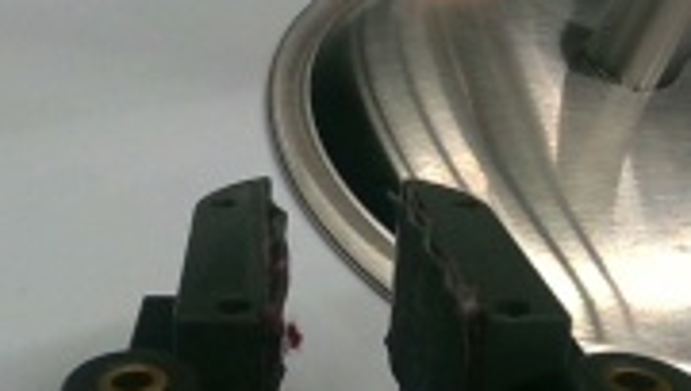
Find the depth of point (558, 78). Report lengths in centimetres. It's 19.9 cm away.
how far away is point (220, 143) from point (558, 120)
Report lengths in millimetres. Best guess: 74 mm.
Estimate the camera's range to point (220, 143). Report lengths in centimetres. 17.3 cm.
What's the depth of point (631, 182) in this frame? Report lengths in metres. It's about 0.180 m away.
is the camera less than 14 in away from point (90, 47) Yes
